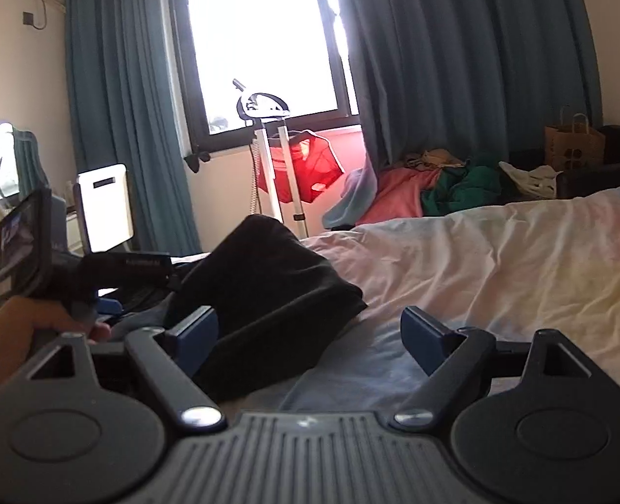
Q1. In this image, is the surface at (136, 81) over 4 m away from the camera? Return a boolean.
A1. False

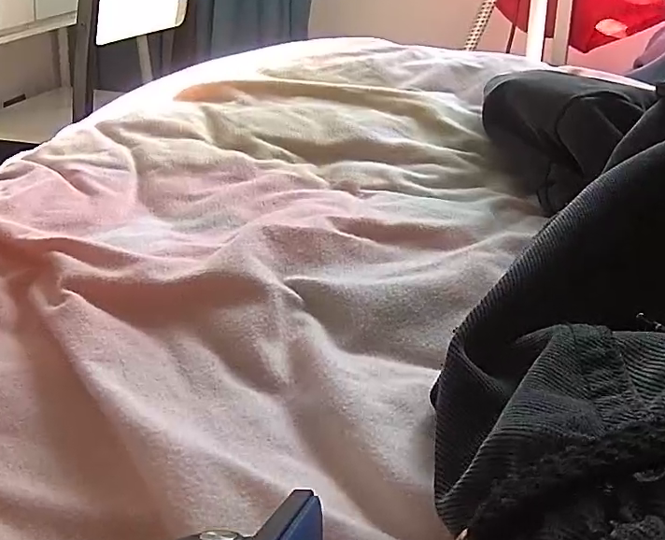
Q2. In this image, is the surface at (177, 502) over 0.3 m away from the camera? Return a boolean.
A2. False

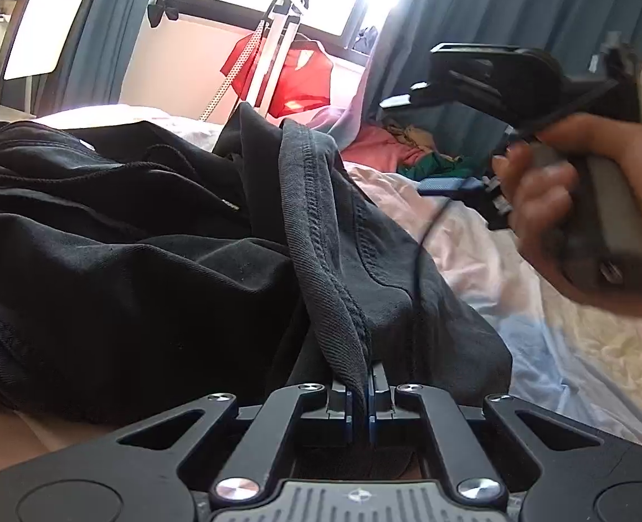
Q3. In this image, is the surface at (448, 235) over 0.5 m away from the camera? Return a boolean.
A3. True

